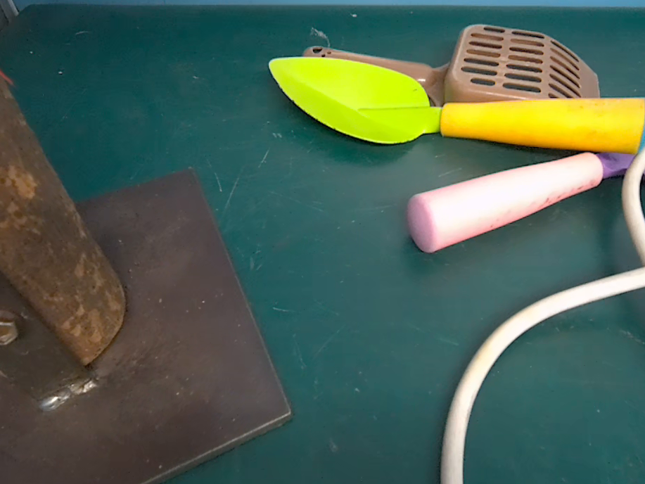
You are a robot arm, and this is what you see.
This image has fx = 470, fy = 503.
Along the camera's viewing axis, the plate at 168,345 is 18.8 cm out.
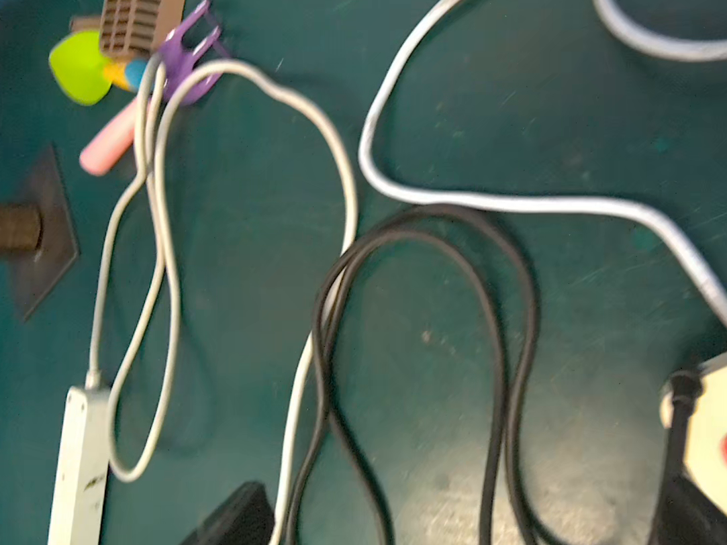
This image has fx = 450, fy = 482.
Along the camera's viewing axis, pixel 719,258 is 18.6 cm out.
